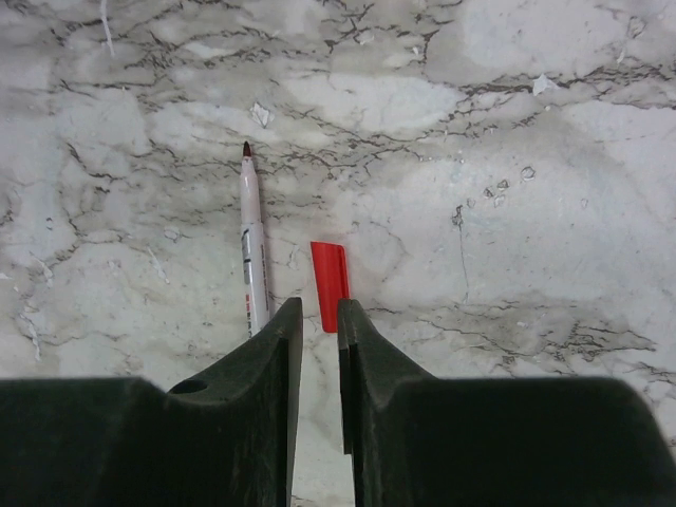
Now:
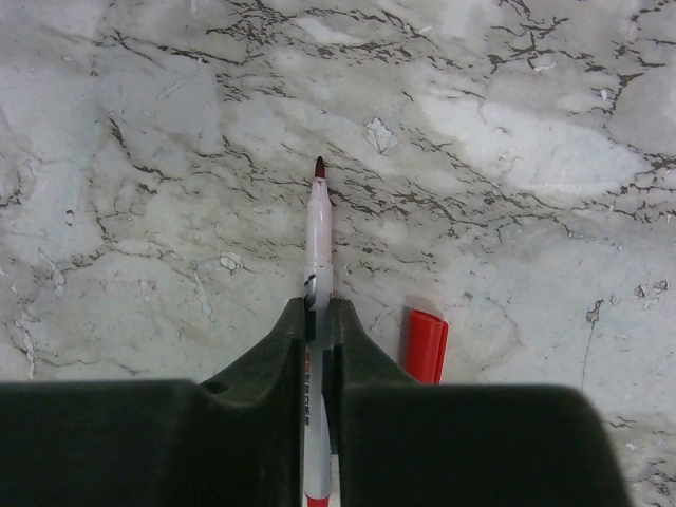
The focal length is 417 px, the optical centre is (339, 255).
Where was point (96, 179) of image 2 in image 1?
[64, 190]
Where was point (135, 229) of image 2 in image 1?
[99, 222]
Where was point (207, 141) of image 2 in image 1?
[139, 145]
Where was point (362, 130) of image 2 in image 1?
[247, 114]
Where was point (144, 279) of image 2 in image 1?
[111, 260]
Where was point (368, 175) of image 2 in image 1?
[259, 146]
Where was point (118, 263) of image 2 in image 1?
[90, 251]
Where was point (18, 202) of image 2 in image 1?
[11, 219]
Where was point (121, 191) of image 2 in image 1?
[84, 195]
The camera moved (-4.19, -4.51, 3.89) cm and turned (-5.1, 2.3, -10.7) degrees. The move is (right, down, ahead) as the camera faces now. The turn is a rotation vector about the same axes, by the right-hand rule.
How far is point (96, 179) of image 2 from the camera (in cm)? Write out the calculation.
Match in image 1: (64, 190)
Lens distortion: small
With the camera's turn undone = (64, 190) rotated by (5.1, -2.3, 10.7) degrees = (54, 95)
Shift in y = 95 − 179 = -84 px
Pixels from centre = 95 − 255 = -160 px
Depth = (focal length × move down − pixels from centre × move ahead) / shift = (417 × (-4.51) − (-160) × 3.89) / (-84) = (-1880.67 − (-622.4)) / (-84) = -1258.27 / (-84) = 15.0 cm
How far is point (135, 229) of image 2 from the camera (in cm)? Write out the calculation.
Match in image 1: (99, 222)
Lens distortion: small
With the camera's turn undone = (99, 222) rotated by (5.1, -2.3, 10.7) degrees = (86, 136)
Shift in y = 136 − 229 = -93 px
Pixels from centre = 136 − 255 = -119 px
Depth = (focal length × move down − pixels from centre × move ahead) / shift = (417 × (-4.51) − (-119) × 3.89) / (-93) = (-1880.67 − (-462.91)) / (-93) = -1417.76 / (-93) = 15.2 cm
